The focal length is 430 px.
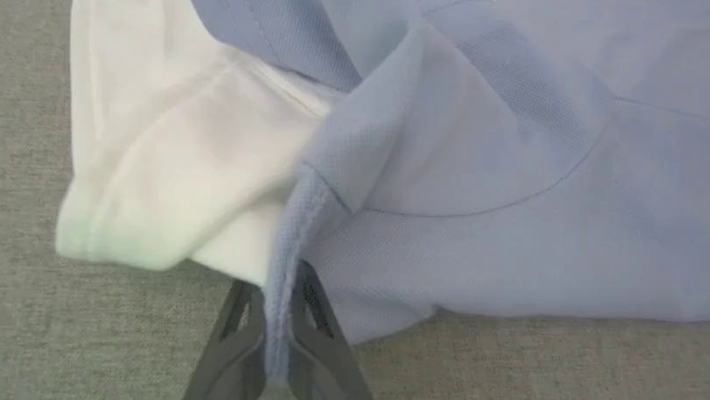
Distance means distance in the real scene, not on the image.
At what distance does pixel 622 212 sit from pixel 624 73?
8.4 centimetres

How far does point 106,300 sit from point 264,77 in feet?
0.27

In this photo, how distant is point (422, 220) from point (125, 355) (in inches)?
3.74

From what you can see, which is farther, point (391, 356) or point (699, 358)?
point (699, 358)

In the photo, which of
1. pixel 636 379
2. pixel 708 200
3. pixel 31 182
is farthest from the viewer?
pixel 708 200

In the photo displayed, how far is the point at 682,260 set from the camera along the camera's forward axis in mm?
169

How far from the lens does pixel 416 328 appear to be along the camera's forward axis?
0.452 ft

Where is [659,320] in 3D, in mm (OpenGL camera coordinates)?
(107, -43, -165)

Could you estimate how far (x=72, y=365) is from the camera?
0.10 metres

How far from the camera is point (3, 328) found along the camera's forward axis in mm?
103

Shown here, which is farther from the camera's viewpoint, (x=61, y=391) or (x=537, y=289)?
(x=537, y=289)

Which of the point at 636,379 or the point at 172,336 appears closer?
the point at 172,336

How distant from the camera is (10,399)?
9.8 centimetres

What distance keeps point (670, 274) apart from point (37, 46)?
253 mm

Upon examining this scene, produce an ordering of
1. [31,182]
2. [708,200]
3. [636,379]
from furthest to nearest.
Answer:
1. [708,200]
2. [636,379]
3. [31,182]

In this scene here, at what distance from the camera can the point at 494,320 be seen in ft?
0.48

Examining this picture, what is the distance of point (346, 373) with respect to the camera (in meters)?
0.07

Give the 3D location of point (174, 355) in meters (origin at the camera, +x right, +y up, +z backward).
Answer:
(-0.051, -0.044, -0.113)

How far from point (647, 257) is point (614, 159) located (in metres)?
0.04

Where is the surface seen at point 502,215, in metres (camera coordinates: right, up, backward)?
(0.047, -0.005, -0.149)

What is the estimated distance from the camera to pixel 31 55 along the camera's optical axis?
151 millimetres

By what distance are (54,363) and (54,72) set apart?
0.11 metres

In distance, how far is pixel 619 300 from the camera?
15.6 centimetres
